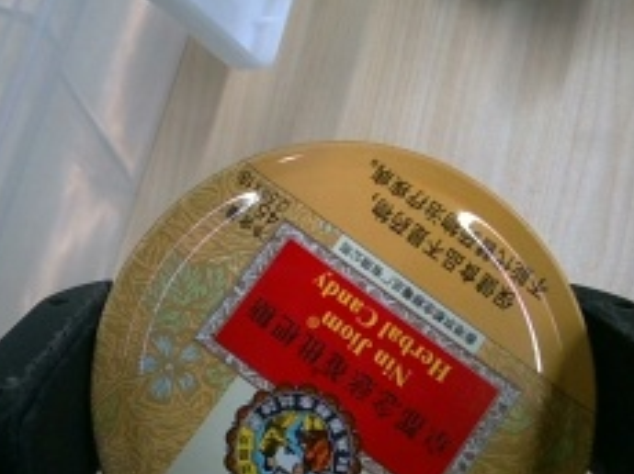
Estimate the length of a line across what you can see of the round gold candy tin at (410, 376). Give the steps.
Real size ~ 6.7 cm
Edge pixels: (95, 376), (591, 376)
Size in the image = 591 - 95 = 496 px
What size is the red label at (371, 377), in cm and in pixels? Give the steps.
Real size ~ 3.4 cm
Edge pixels: (252, 290), (461, 443)
Size in the image = sqrt((461 - 252)**2 + (443 - 290)**2) = 259 px
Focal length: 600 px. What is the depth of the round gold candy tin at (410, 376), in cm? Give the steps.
Distance = focal length * real size / size in the image = 600 * 6.7 / 496 = 8.1 cm
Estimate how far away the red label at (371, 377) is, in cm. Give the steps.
Distance = focal length * real size / size in the image = 600 * 3.4 / 259 = 7.9 cm
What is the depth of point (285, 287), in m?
0.080
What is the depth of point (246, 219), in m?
0.080
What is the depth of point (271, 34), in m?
0.161
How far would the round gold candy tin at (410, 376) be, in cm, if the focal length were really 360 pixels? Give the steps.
Distance = focal length * real size / size in the image = 360 * 6.7 / 496 = 4.9 cm
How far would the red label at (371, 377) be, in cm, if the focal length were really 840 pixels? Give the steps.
Distance = focal length * real size / size in the image = 840 * 3.4 / 259 = 11.0 cm
